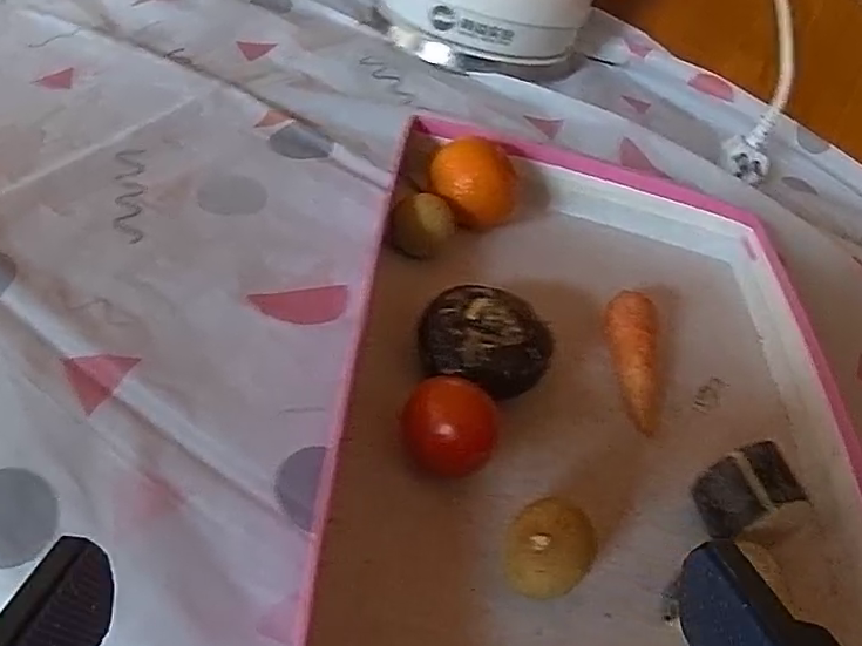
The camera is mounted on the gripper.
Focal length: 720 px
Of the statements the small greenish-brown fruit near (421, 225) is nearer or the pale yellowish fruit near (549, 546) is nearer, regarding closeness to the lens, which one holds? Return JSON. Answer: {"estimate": "the pale yellowish fruit is nearer"}
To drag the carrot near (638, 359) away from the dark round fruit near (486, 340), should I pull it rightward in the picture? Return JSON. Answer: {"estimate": "yes"}
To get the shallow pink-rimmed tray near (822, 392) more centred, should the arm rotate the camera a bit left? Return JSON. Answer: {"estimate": "no"}
